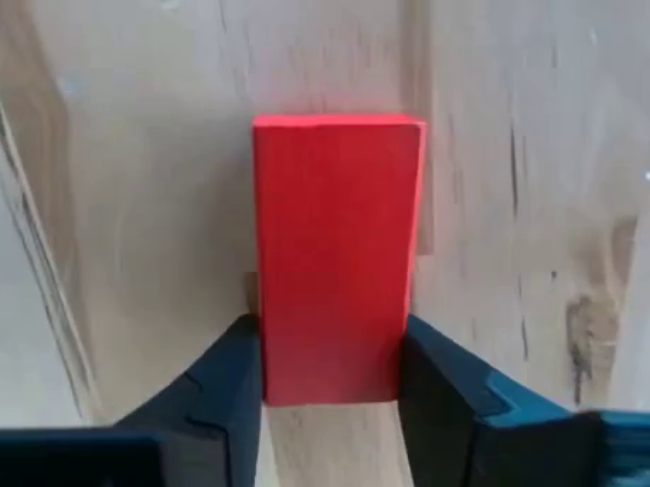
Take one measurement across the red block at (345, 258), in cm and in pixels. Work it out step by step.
Real span ≈ 2.9 cm
Endpoints: (258, 261), (414, 257)
Span in pixels = sqrt((414 - 258)^2 + (261 - 257)^2) = 156 px
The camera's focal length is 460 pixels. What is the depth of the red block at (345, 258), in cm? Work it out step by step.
Distance from the camera = focal length * real span / span in pixels = 460 * 2.9 / 156 = 8.6 cm
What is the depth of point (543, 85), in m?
0.082
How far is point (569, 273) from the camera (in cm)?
9.7
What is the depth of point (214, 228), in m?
0.095
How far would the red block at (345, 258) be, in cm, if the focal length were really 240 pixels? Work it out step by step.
Distance from the camera = focal length * real span / span in pixels = 240 * 2.9 / 156 = 4.5 cm
